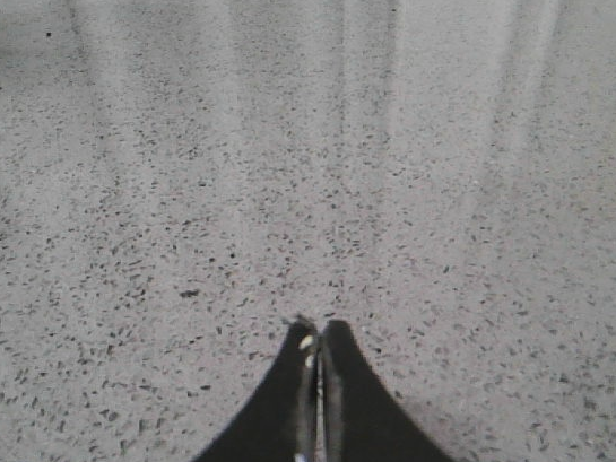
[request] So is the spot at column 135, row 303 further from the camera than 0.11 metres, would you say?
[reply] yes
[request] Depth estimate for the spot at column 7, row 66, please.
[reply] 34.2 centimetres
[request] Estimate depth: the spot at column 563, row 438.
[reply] 14.6 centimetres
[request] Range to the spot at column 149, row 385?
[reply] 16.0 centimetres
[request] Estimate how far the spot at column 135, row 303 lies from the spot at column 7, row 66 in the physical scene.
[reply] 23.8 centimetres
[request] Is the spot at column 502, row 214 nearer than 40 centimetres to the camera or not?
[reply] yes
